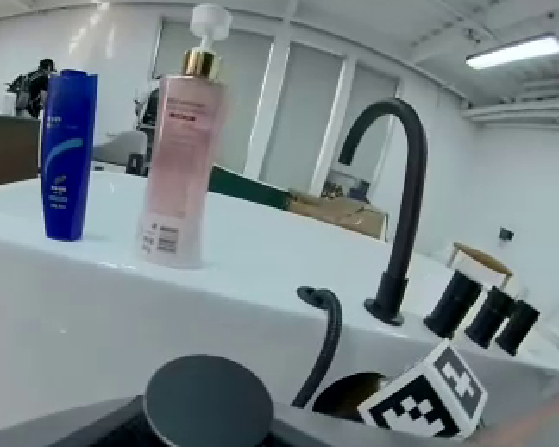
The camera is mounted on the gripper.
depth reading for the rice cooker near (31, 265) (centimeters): Rice cooker not visible
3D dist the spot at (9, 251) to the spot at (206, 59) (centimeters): 28.0
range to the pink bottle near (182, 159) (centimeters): 22.2
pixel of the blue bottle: (66, 156)
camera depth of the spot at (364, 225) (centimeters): 247.6
